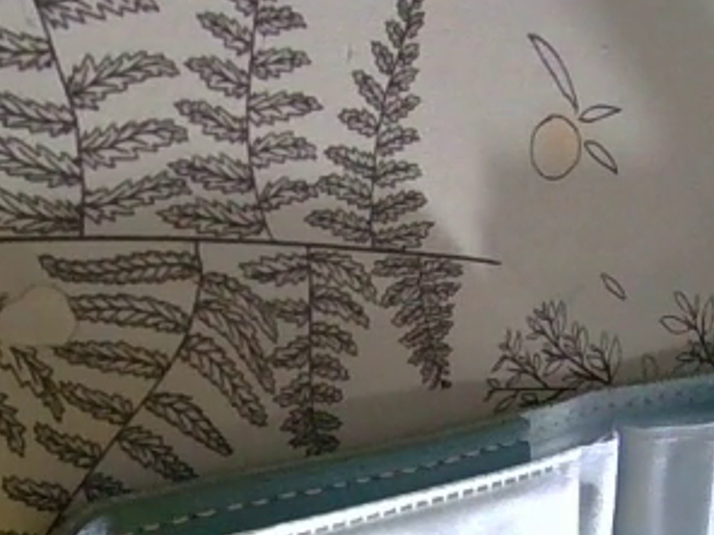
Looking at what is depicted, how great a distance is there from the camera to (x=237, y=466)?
97 millimetres

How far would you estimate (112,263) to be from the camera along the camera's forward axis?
8.7cm

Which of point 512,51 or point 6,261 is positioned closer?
point 6,261

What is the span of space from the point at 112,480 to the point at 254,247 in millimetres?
28

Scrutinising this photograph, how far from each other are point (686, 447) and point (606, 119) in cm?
4.4

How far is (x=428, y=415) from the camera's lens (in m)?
0.112

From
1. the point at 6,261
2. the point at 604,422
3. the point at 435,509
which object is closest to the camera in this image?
the point at 6,261

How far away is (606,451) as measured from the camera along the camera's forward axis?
12.4 centimetres

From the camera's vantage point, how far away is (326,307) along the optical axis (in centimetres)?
10.2

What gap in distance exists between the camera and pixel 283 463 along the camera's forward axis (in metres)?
0.100

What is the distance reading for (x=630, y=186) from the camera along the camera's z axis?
0.130 meters

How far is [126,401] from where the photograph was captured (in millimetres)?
89

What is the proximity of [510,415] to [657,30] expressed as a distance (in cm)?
5.3

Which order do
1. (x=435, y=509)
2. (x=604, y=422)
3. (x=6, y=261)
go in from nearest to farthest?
(x=6, y=261)
(x=435, y=509)
(x=604, y=422)

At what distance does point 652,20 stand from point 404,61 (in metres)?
0.041

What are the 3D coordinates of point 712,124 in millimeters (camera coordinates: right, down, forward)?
(47, -19, 139)

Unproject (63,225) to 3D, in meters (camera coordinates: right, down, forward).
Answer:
(-0.027, -0.004, 0.083)

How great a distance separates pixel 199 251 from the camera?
3.63 inches

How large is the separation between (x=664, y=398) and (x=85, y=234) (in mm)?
85

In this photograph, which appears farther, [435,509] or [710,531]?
[710,531]

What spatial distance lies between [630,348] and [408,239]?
42 millimetres

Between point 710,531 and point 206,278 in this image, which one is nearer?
point 206,278

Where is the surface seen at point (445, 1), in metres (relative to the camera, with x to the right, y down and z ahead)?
(0.009, -0.029, 0.108)
